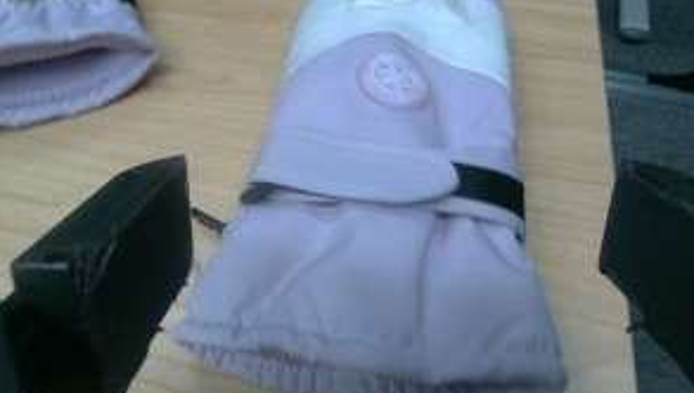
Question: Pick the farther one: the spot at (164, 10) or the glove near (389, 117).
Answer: spot at (164, 10)

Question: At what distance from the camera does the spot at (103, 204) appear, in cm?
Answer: 7.5

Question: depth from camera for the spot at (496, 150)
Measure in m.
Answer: 0.189

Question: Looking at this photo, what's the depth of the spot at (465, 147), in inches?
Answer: 7.4

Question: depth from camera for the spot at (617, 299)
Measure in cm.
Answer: 18.9

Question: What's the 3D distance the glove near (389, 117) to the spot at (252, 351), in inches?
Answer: 3.7

